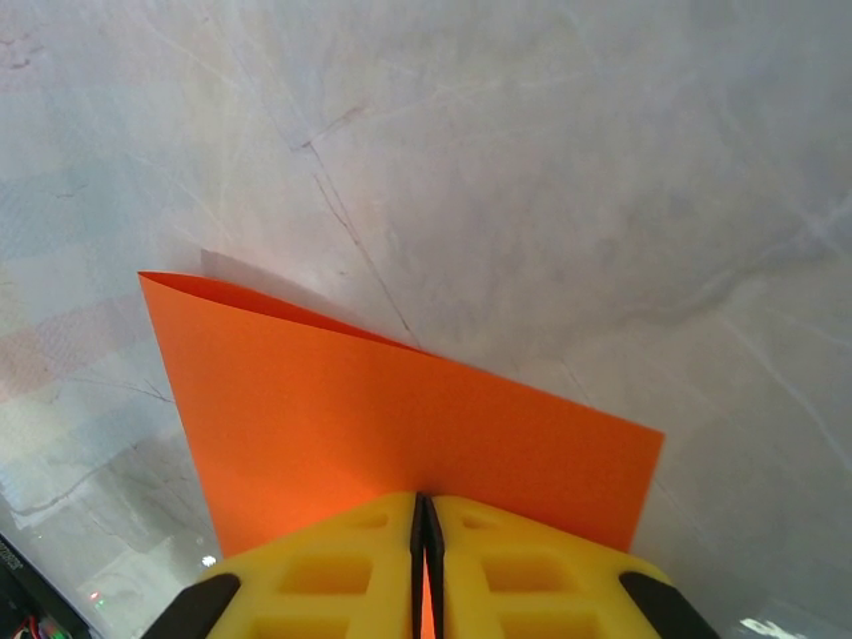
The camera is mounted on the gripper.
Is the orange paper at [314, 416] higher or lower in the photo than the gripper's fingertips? In the photo, the orange paper at [314, 416] appears higher than the gripper's fingertips.
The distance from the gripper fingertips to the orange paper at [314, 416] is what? Something like 1.1 inches.
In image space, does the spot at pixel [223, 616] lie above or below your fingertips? The spot at pixel [223, 616] appears below the fingertips in the image.
